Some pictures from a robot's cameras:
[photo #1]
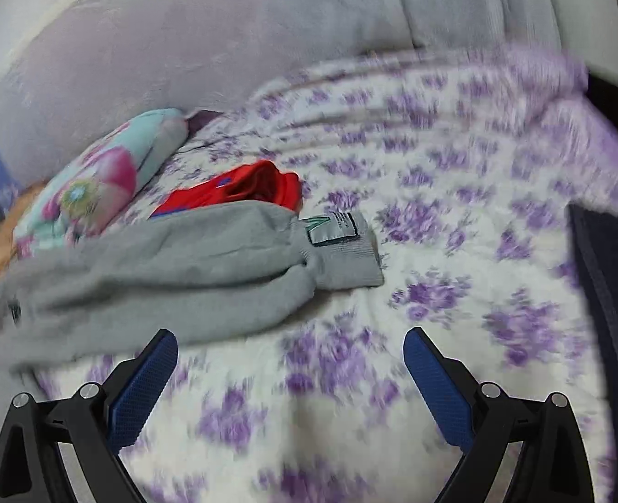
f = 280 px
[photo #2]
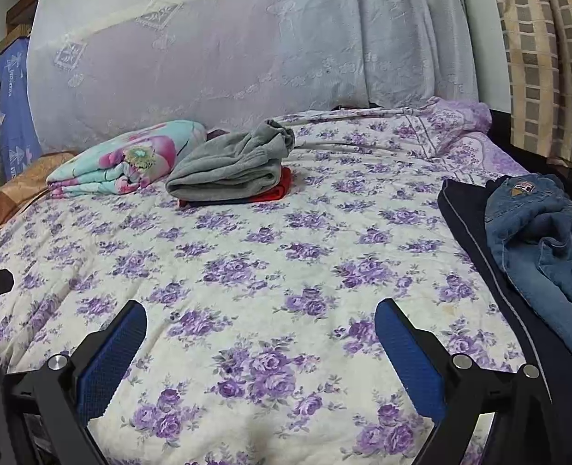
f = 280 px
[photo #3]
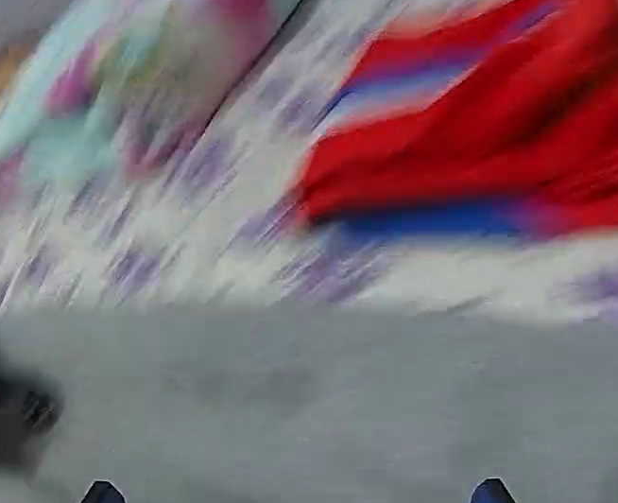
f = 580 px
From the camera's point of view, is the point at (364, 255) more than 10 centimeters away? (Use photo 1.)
Yep.
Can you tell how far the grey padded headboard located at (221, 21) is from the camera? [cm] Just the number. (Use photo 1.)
46.4
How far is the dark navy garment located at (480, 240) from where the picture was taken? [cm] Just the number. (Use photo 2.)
30.8
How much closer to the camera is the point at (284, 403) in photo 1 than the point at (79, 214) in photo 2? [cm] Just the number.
36.4
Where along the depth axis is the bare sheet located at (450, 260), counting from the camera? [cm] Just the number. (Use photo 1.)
22.9
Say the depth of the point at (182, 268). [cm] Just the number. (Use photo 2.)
34.9
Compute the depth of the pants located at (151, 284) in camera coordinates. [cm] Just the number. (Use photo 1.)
25.7
